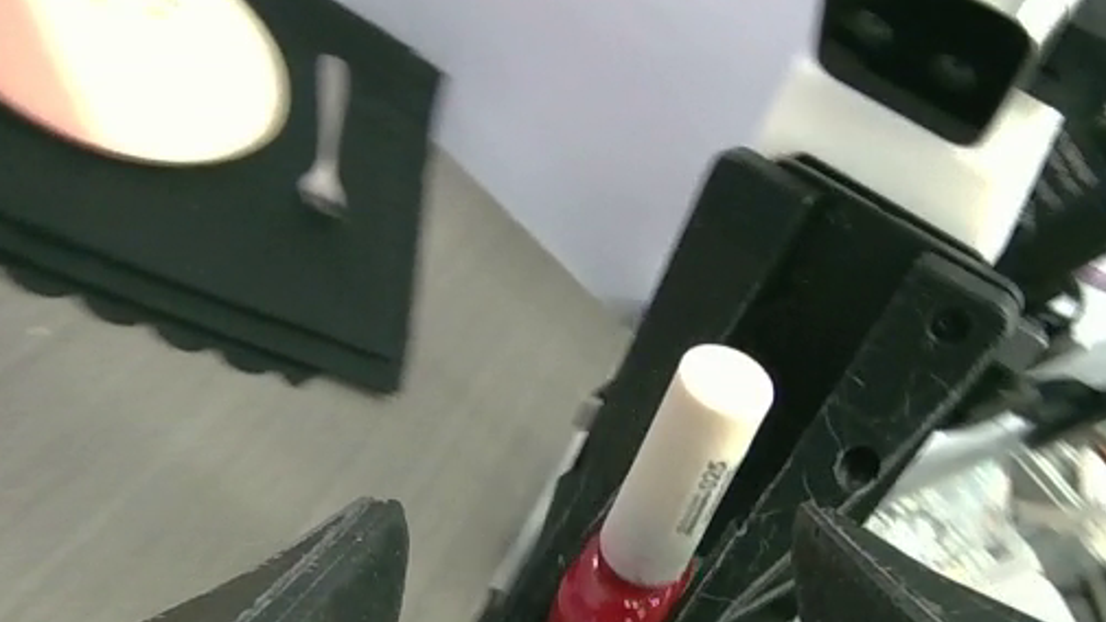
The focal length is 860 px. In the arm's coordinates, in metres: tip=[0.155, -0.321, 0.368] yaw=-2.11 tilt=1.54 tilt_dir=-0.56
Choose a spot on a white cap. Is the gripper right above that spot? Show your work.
White cap: at (715, 406)
Going straight down, the gripper lands at: (598, 515)
Gap right in the picture: about -0.007 m, after correcting for the viewing angle (in raw pixels, the point is right of the landing spot)
Gap up in the picture: about -0.003 m
Picture right, in the arm's axes = (cos(yaw), sin(yaw)) = (cos(-2.11), sin(-2.11)) = (-0.513, -0.858)
Picture up, in the arm's axes = (-sin(yaw), cos(yaw)) = (0.858, -0.513)
Move = gap right * picture right + gap up * picture up = -0.007 * (-0.513, -0.858) + (-0.003) * (0.858, -0.513) = (0.001, 0.008) m
New position = tip + move = (0.155, -0.321) + (0.001, 0.008) = (0.156, -0.313) m
Length of the move = sqrt(0.001^2 + 0.008^2) = 0.008 m
Lined up (within 0.02 m)? 0.008 < 0.02, so yes
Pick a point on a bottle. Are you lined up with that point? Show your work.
Bottle: at (618, 592)
Going straight down, the gripper lands at: (598, 515)
Gap right in the picture: about 0.008 m
Gap up in the picture: about -0.010 m
Picture right, in the arm's axes = (cos(yaw), sin(yaw)) = (cos(-2.11), sin(-2.11)) = (-0.513, -0.858)
Picture up, in the arm's axes = (-sin(yaw), cos(yaw)) = (0.858, -0.513)
Move = gap right * picture right + gap up * picture up = 0.008 * (-0.513, -0.858) + (-0.010) * (0.858, -0.513) = (-0.013, -0.002) m
New position = tip + move = (0.155, -0.321) + (-0.013, -0.002) = (0.142, -0.323) m
Length of the move = sqrt((-0.013)^2 + (-0.002)^2) = 0.013 m
Lined up (within 0.02 m)? 0.013 < 0.02, so yes
